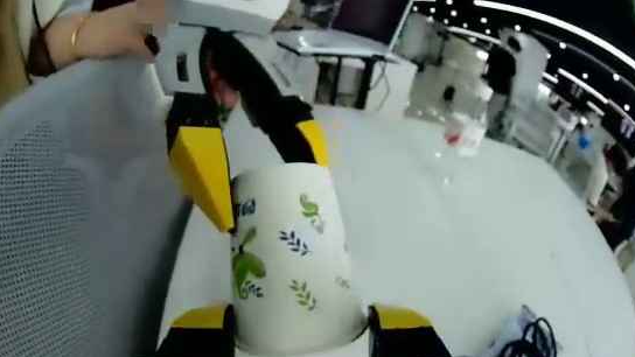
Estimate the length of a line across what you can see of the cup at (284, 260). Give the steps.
True size ~ 5.1 cm
Edges: (232, 271), (346, 248)
Size in pixels = sqrt((346 - 232)**2 + (271 - 248)**2) = 116 px
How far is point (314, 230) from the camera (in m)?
0.10
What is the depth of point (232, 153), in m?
0.34
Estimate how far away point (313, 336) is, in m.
0.09
